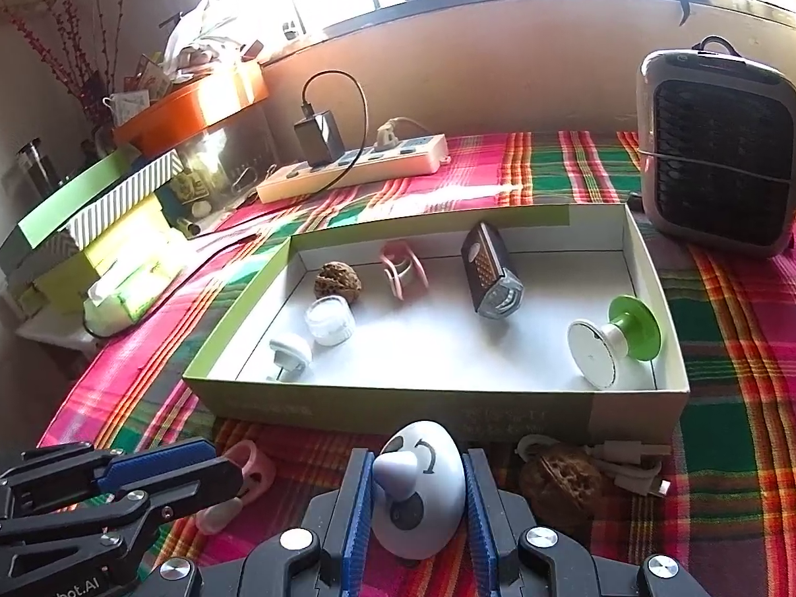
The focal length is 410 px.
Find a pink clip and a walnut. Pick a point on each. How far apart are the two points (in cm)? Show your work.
Pink clip: pixel (399, 260), depth ≈ 26.2 cm
Walnut: pixel (337, 278), depth ≈ 24.5 cm
Gap in the image plane ≈ 4.1 cm
Depth gap = 26.2 - 24.5 = 1.7 cm
Straight-line distance = √(gap in the image plane² + depth gap²) = √(4.1² + 1.7²) = 4.4 cm
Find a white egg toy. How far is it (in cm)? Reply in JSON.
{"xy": [417, 474], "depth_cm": 10.8}
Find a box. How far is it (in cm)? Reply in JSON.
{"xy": [425, 358], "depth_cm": 21.3}
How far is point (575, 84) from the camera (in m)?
0.43
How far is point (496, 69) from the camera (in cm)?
46.0
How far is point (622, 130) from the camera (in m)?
0.45
